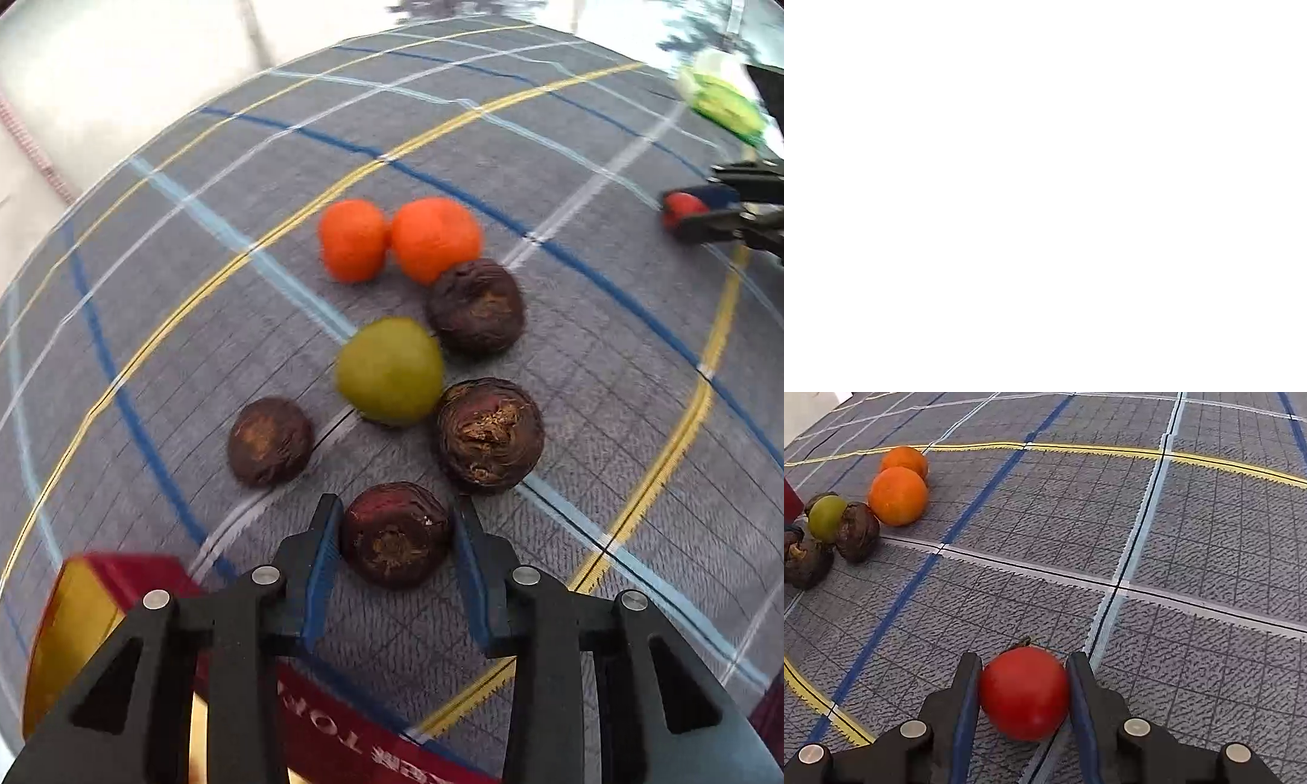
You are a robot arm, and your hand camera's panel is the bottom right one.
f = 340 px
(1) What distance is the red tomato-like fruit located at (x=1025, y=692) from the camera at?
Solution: 9.9 cm.
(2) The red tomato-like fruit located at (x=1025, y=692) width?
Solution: 3.0 cm.
